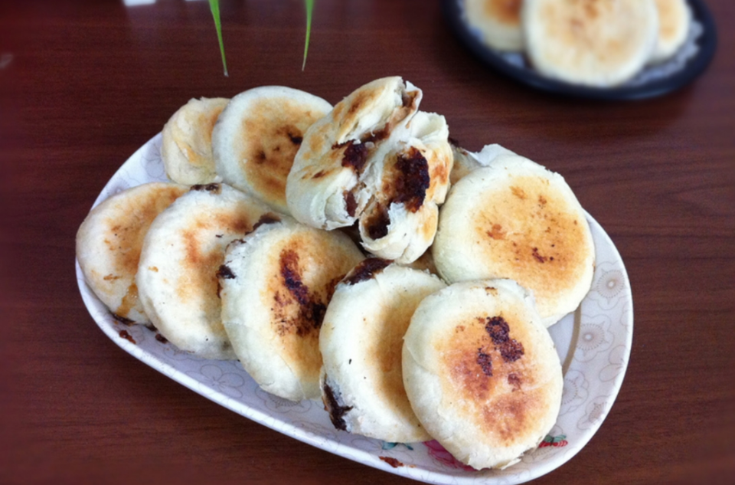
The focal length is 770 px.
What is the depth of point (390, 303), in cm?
35.4
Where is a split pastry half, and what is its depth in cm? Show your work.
Pixel: (375, 169)
Endpoints: (364, 246), (389, 77)
Size in the image = sqrt((389 - 364)^2 + (246 - 77)^2) = 171 px
Real size: about 7.8 cm
Depth = focal length * real size / size in the image = 770 * 7.8 / 171 = 35.1 cm
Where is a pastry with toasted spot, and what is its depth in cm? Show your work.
Pixel: (481, 371)
Endpoints: (460, 283), (506, 466)
Size in the image = sqrt((506 - 460)^2 + (466 - 283)^2) = 189 px
Real size: about 8.4 cm
Depth = focal length * real size / size in the image = 770 * 8.4 / 189 = 34.2 cm
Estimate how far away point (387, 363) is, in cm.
34.8
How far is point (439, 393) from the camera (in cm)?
32.9
